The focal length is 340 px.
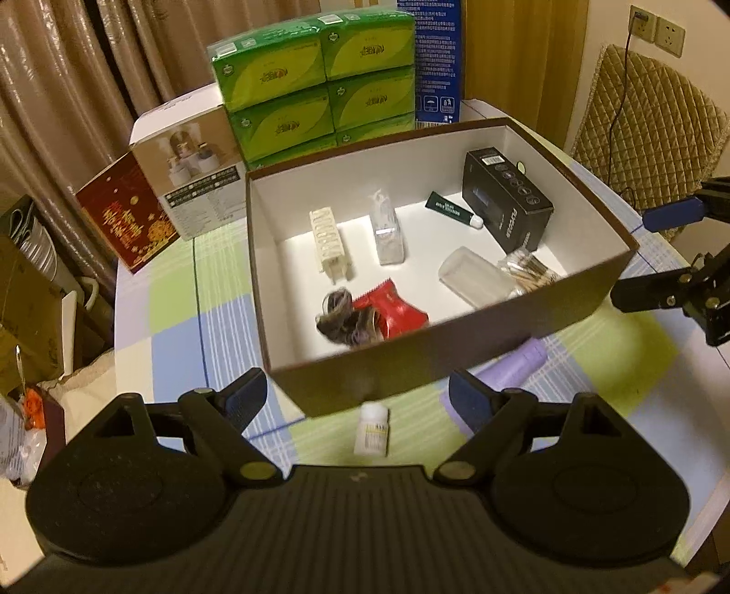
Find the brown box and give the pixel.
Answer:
(456, 361)

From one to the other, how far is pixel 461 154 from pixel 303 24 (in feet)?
0.870

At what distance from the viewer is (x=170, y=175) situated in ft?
1.257

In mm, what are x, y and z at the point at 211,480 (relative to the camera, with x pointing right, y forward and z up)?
(-28, 53, -36)

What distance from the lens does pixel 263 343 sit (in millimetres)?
229

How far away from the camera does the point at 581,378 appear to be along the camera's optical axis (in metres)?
0.290

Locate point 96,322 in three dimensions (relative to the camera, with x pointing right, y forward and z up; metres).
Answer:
(-1.084, 1.098, -0.131)

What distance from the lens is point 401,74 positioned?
1.339ft

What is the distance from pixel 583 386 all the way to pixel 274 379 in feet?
0.984

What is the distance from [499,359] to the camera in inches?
12.05

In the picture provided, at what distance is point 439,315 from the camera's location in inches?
13.96

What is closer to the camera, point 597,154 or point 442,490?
point 442,490

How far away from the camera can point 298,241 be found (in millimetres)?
442

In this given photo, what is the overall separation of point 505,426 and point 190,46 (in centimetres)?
140.5

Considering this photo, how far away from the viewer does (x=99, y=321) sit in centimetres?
114.1

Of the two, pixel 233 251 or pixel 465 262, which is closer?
pixel 465 262

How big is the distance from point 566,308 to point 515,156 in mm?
229

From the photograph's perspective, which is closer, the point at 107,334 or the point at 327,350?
the point at 327,350
